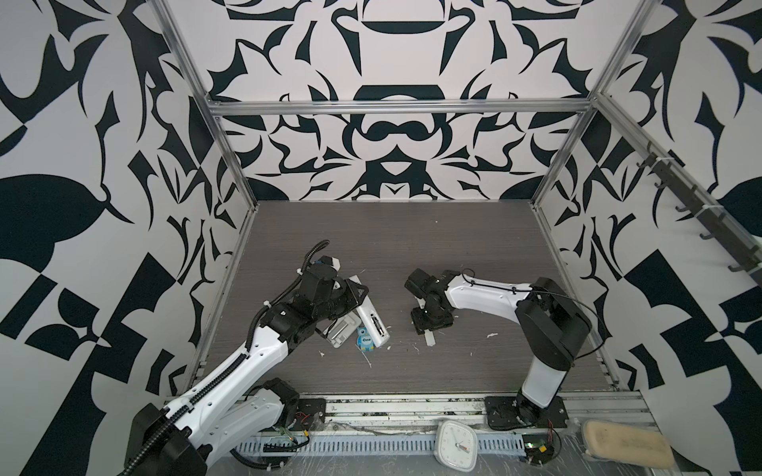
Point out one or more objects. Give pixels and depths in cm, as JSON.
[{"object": "white square clock", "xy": [456, 445], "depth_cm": 68.2}, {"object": "white slotted cable duct", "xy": [399, 445], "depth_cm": 71.5}, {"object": "beige foam pad", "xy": [610, 440], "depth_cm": 67.8}, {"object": "small green circuit board", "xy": [539, 448], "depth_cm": 71.0}, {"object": "aluminium frame top bar", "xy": [213, 106], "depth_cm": 93.6}]
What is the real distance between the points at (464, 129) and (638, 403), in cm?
91.9
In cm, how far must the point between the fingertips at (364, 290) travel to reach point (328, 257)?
13.2
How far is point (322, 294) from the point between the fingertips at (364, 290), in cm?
20.2
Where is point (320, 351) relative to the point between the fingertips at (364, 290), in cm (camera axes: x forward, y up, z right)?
6.9, -18.5, -12.8
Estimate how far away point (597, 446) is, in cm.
67.7
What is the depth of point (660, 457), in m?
0.669
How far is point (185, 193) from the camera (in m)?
0.871
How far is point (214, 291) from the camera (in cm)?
102.5
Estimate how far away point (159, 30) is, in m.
0.768
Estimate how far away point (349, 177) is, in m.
1.187
